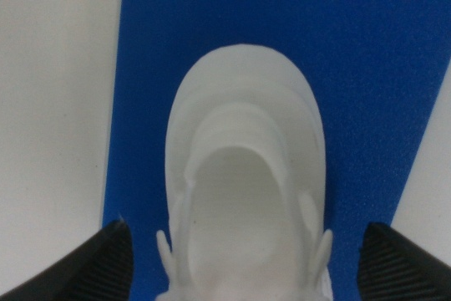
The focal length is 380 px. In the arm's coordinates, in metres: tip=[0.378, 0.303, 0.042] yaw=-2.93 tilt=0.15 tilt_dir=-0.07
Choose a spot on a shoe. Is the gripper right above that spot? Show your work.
Shoe: pixel (245, 161)
Going straight down, the gripper lands at: (252, 207)
Offset right in the picture ≈ -0.003 m
Offset up in the picture ≈ 0.019 m
Picture right, in the arm's axes = (cos(yaw), sin(yaw)) = (cos(-2.93), sin(-2.93)) = (-0.978, -0.210)
Picture up, in the arm's axes = (-sin(yaw), cos(yaw)) = (0.210, -0.978)
Move = offset right × picture right + offset up × picture up = -0.003 × (-0.978, -0.210) + 0.019 × (0.210, -0.978) = (0.007, -0.018) m
Goal = tip + move = (0.378, 0.303) + (0.007, -0.018) = (0.385, 0.285) m
Distance to move = √(0.007² + (-0.018)²) = 0.019 m
Lined up (within 0.02 m)? 0.019 < 0.02, so yes
